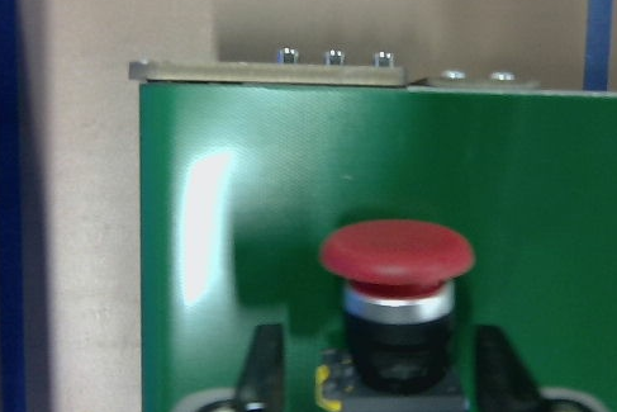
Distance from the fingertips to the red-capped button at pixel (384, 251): 3.1 cm.
